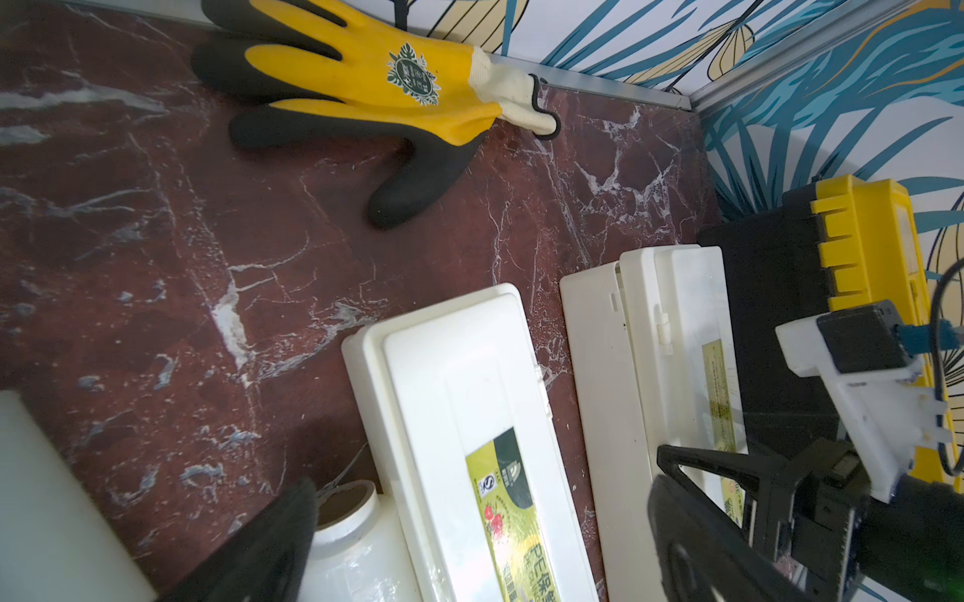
Q1. Along the viewing direction, how far away is the label at column 497, row 471 in cm?
A1. That's 16.0cm.

Q2. Is the glove on the left or right of the gripper as seen in the photo?
A2. Hmm, left.

Q3. How far to the left or right of where the gripper is pointing is the label at column 497, row 471 in cm?
A3. Looks like 0.8cm right.

Q4. What depth does the camera see the glove at in cm?
A4. 21.3cm from the camera.

Q5. Where does the glove lie vertically with respect to the gripper's line of approach, according to the wrist camera in cm?
A5. Should be 10.9cm up.

